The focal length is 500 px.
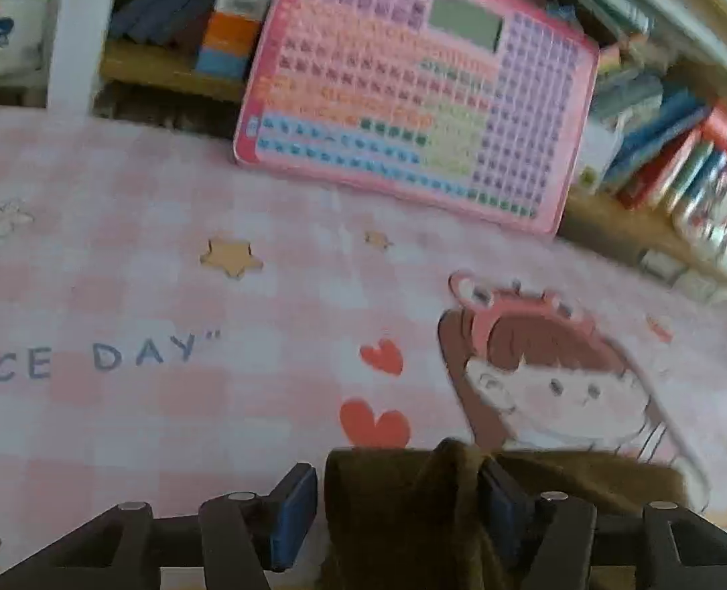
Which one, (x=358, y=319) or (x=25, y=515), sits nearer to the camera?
(x=25, y=515)

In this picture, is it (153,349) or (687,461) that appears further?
(687,461)

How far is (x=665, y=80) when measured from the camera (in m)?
0.52

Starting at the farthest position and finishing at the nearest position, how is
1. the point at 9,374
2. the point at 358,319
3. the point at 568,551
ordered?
the point at 358,319, the point at 9,374, the point at 568,551

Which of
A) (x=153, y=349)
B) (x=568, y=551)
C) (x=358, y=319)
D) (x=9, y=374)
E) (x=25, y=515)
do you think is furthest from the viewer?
(x=358, y=319)

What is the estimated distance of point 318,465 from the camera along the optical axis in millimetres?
194

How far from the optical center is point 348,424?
215mm

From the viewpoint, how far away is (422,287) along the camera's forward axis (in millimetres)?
322

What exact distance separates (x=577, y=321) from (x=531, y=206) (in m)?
0.13

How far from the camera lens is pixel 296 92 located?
35.0cm

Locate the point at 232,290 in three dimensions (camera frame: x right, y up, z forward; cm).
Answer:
(-6.8, 0.3, 25.5)

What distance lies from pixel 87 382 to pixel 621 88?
0.57 metres

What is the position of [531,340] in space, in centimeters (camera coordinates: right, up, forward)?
(11.3, -2.9, 32.5)

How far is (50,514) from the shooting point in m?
0.14

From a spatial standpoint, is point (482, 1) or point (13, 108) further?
point (482, 1)

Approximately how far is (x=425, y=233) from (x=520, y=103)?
16.2 cm

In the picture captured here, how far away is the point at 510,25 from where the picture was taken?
15.35 inches

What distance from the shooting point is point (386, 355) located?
260 millimetres

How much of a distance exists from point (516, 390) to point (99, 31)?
0.40 meters

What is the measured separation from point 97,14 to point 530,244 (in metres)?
0.42

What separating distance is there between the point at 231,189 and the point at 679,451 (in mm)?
365

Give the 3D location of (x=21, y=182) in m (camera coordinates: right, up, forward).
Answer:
(-0.216, 0.077, 0.258)

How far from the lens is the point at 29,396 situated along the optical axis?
0.540ft
